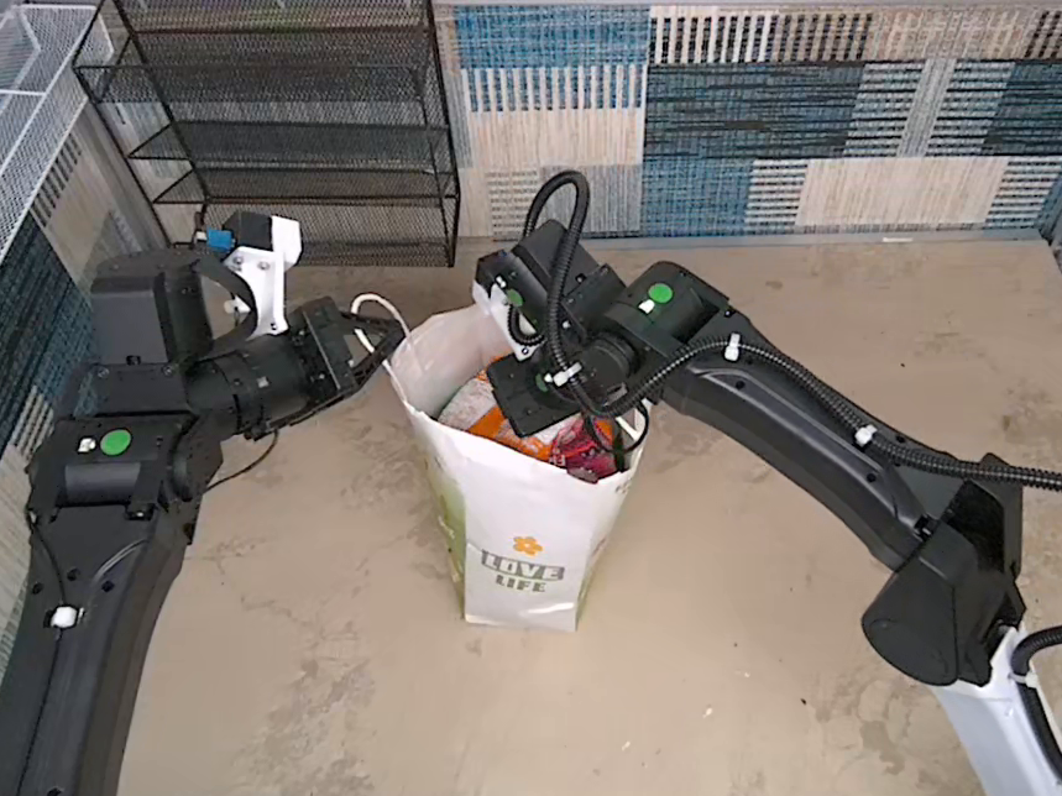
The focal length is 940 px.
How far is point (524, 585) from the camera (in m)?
0.82
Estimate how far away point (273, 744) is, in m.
0.84
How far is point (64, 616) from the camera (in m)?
0.44
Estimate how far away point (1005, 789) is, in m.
0.63
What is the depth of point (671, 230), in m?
1.28
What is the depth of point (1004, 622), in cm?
59.6
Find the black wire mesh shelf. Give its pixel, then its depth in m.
(216, 105), 1.106 m
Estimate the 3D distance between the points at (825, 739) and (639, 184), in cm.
68.9
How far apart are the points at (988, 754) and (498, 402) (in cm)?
42.4
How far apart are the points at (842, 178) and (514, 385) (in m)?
0.67
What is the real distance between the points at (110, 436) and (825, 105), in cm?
90.8
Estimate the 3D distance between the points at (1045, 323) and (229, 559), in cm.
98.6
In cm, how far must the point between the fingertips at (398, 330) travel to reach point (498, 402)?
9.9
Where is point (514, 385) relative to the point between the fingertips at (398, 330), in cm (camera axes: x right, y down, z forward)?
8.7, 4.3, 2.9
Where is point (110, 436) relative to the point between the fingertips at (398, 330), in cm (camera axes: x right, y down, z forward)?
-11.1, 5.8, -21.9
